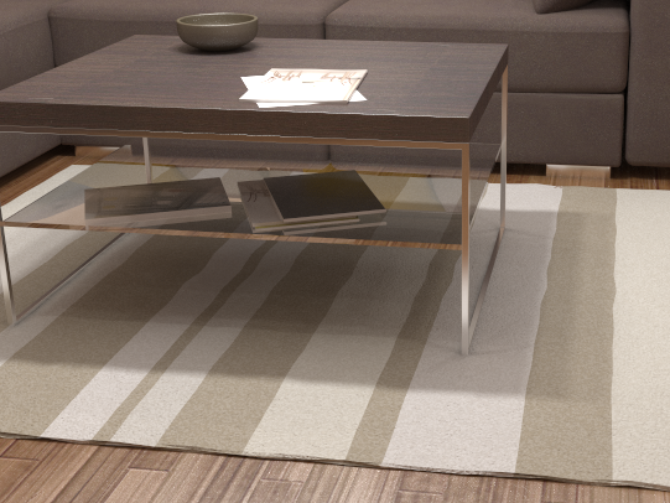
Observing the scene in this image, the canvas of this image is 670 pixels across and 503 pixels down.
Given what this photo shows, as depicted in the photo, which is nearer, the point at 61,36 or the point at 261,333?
the point at 261,333

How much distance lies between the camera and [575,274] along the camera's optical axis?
113 inches

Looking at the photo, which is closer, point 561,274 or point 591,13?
point 561,274

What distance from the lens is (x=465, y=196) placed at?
91.9 inches

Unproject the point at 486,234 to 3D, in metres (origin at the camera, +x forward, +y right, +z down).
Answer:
(3.19, 0.44, -0.05)

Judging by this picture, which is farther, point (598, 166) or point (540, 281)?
point (598, 166)

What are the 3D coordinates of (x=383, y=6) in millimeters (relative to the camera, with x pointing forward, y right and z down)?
(3758, 166, -843)

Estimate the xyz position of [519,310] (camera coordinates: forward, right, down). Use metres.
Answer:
(2.68, 0.45, 0.15)

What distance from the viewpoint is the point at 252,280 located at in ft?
9.67

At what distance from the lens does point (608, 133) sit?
11.8ft

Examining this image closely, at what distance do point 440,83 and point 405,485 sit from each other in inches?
39.6

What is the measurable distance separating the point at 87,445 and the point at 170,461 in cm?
18

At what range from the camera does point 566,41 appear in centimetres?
351

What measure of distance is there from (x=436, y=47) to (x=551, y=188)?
82cm

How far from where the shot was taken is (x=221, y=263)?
10.1ft

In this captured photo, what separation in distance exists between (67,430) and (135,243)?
1.05 m

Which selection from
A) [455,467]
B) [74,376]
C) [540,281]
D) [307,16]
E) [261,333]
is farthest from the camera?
[307,16]

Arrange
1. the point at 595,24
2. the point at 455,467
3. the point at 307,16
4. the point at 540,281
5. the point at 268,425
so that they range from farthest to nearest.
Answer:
the point at 307,16, the point at 595,24, the point at 540,281, the point at 268,425, the point at 455,467

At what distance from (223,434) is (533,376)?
2.19ft

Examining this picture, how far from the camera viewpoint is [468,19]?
358 cm

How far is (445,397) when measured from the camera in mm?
2293

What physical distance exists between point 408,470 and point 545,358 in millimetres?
527

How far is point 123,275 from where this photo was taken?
3005 millimetres
